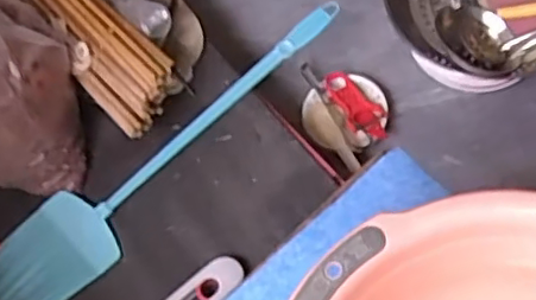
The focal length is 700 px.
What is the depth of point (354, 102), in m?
0.952
